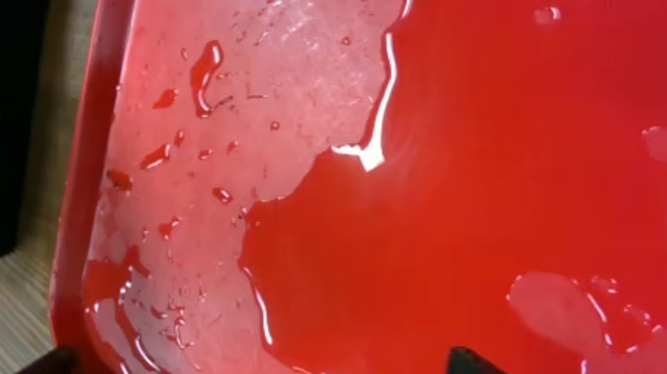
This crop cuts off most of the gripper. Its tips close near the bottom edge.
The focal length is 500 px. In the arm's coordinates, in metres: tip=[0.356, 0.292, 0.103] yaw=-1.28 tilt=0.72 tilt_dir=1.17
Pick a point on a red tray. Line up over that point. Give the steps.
Red tray: at (416, 142)
Going straight down, the gripper lands at: (431, 282)
Gap right in the picture ≈ -0.005 m
Gap up in the picture ≈ 0.053 m
Picture right, in the arm's axes = (cos(yaw), sin(yaw)) = (cos(-1.28), sin(-1.28)) = (0.287, -0.958)
Picture up, in the arm's axes = (-sin(yaw), cos(yaw)) = (0.958, 0.287)
Move = gap right * picture right + gap up * picture up = -0.005 * (0.287, -0.958) + 0.053 * (0.958, 0.287) = (0.049, 0.020) m
Goal = tip + move = (0.356, 0.292) + (0.049, 0.020) = (0.405, 0.312) m
Length of the move = sqrt(0.049^2 + 0.020^2) = 0.053 m
Already lined up (within 0.02 m)? 0.053 >= 0.02, so no
